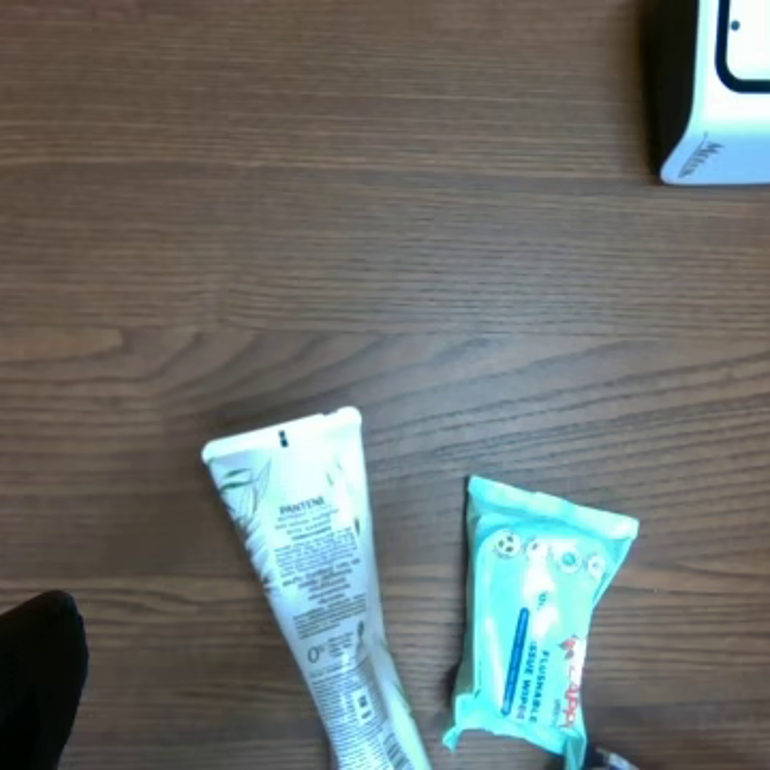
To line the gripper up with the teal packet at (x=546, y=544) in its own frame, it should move 0.055m right and 0.149m down.
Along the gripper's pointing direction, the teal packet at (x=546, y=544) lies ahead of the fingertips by 0.205m.
